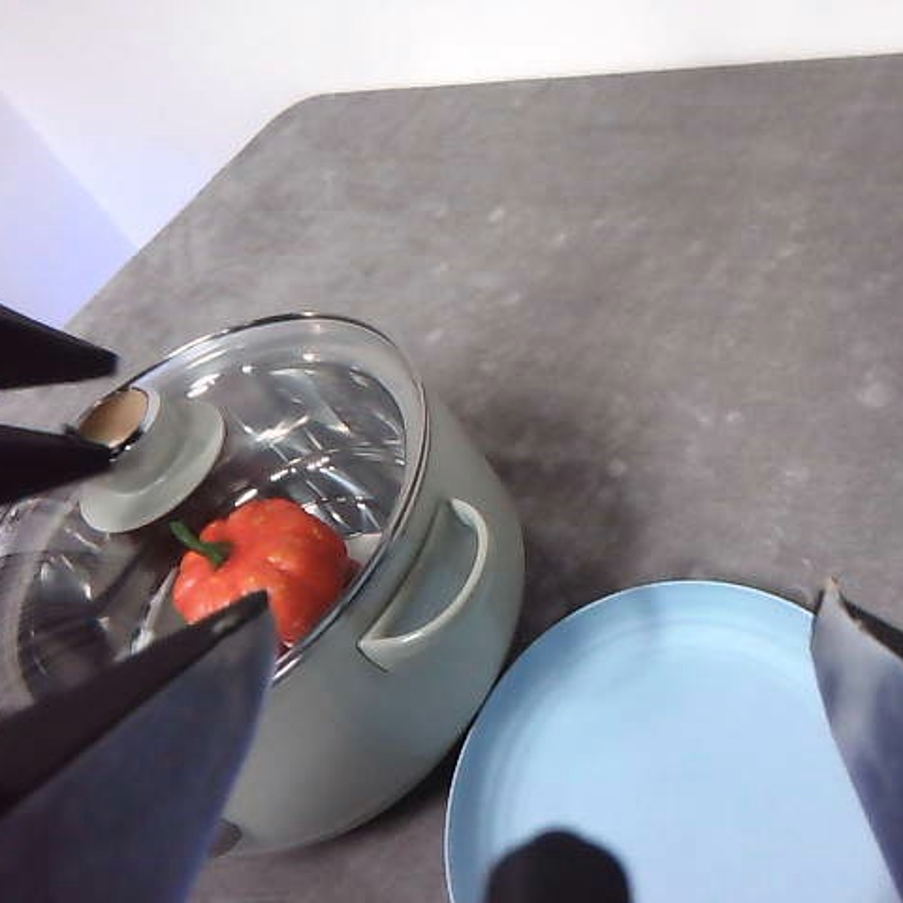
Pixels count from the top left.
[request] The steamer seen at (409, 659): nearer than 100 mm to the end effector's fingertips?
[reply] no
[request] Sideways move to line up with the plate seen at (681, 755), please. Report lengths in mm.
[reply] 61 mm right
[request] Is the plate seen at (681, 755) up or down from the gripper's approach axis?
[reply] down
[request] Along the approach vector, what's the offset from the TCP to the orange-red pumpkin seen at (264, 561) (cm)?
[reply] 23.8 cm
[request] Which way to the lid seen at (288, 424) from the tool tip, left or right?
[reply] left
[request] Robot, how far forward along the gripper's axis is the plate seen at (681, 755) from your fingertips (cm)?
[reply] 18.8 cm
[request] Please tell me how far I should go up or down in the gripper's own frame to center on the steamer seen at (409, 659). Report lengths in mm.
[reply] 125 mm down
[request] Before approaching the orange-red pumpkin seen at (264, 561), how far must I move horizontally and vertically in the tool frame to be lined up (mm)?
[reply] 132 mm left, 121 mm down
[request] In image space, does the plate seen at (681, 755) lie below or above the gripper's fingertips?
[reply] below
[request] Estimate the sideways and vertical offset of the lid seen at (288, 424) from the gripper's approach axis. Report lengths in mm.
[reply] 148 mm left, 92 mm down
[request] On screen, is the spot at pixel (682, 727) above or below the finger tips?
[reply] below
